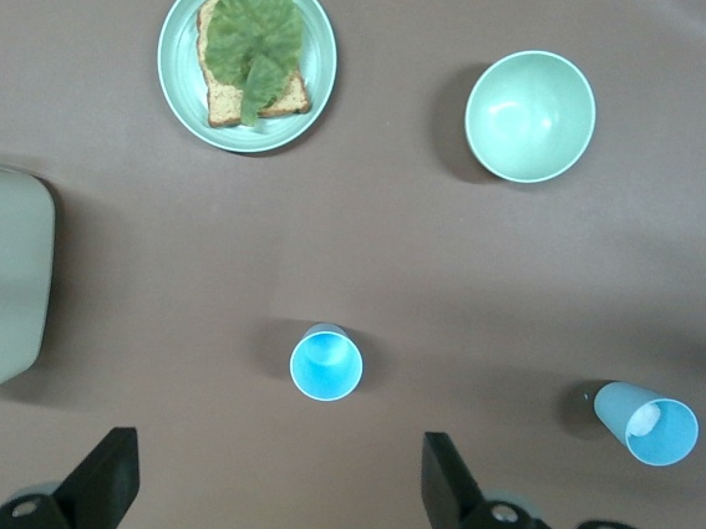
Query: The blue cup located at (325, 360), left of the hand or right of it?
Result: Right.
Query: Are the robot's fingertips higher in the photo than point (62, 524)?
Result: Yes.
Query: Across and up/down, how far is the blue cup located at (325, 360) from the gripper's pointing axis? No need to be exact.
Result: It's 0.03 metres right and 0.08 metres down.
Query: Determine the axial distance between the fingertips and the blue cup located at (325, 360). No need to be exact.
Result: 0.43 metres from the fingertips.
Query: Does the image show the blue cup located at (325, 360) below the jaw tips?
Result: No.
